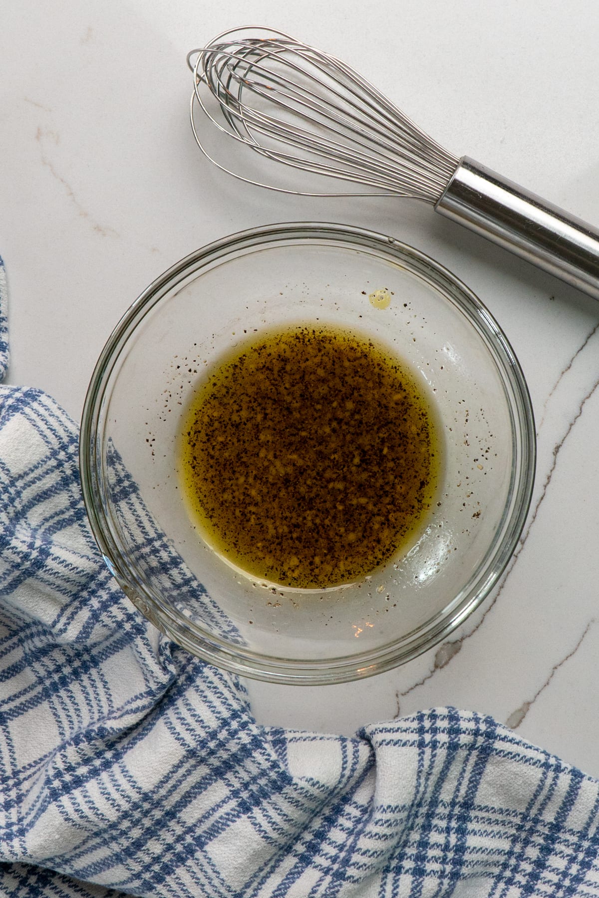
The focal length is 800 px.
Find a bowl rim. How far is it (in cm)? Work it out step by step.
Pixel: (485, 566)
Edges: (295, 682), (341, 225)
Size in the image = sqrt((341 - 295)^2 + (682 - 225)^2) = 459 px
True size: about 17.5 cm
Depth = focal length * true size / size in the image = 800 * 17.5 / 459 = 30.5 cm
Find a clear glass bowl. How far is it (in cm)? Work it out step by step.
Pixel: (155, 425)
Edges: (285, 227), (328, 680)
Size in the image = sqrt((328 - 285)^2 + (680 - 227)^2) = 455 px
True size: about 18.2 cm
Depth = focal length * true size / size in the image = 800 * 18.2 / 455 = 32.0 cm
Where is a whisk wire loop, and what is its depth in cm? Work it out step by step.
Pixel: (314, 117)
Edges: (187, 56), (447, 179)
Size in the image = sqrt((447 - 187)^2 + (179 - 56)^2) = 288 px
True size: about 11.7 cm
Depth = focal length * true size / size in the image = 800 * 11.7 / 288 = 32.5 cm
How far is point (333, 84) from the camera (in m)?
0.330
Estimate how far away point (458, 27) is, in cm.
32.3
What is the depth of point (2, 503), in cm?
30.7
